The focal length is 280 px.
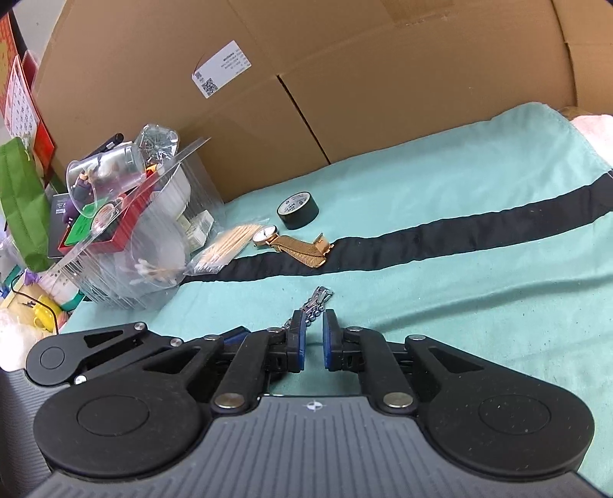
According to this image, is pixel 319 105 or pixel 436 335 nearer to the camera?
pixel 436 335

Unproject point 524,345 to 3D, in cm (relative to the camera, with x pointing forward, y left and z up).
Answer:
(10.1, -9.6, -4.5)

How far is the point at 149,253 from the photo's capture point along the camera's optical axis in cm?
26.6

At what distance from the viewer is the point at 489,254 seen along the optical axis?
0.487 ft

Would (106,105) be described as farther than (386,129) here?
Yes

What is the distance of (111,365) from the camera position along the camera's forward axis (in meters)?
0.12

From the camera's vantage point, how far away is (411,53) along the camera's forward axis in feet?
0.76

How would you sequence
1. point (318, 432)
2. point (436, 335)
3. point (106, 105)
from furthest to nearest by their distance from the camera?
point (106, 105), point (436, 335), point (318, 432)

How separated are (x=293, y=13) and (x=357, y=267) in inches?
10.37

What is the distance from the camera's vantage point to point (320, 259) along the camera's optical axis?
22.0 centimetres

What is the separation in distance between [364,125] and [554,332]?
0.28m

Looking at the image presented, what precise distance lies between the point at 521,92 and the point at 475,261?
0.23 meters

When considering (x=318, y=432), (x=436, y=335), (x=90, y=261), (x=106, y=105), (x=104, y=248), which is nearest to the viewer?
(x=318, y=432)

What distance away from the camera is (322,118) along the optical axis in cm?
31.0

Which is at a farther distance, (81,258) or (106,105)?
(106,105)

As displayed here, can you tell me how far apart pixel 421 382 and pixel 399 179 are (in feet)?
0.72

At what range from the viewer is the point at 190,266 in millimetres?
302

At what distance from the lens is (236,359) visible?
7.7 centimetres

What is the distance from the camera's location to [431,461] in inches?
1.50

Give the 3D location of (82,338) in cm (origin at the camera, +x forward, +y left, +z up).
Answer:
(12.2, 13.8, -5.4)

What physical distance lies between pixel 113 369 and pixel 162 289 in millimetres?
191

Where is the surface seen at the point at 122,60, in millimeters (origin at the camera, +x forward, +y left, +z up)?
(278, 281, 273)

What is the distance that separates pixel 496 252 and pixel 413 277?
0.180 ft
